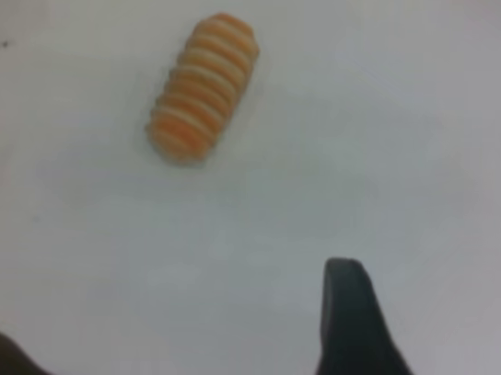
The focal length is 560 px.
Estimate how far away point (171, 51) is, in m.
0.527
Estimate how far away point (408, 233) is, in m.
0.465
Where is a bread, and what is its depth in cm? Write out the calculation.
Position in the image: (203, 88)
Edges: (170, 73), (237, 105)
Size in the image = sqrt((237 - 170)^2 + (105 - 73)^2) = 74 px
Physical size ≈ 6.3 cm
Distance from the camera = focal length * physical size / size in the image = 560 * 6.3 / 74 = 47.7 cm
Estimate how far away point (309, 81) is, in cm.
52.5
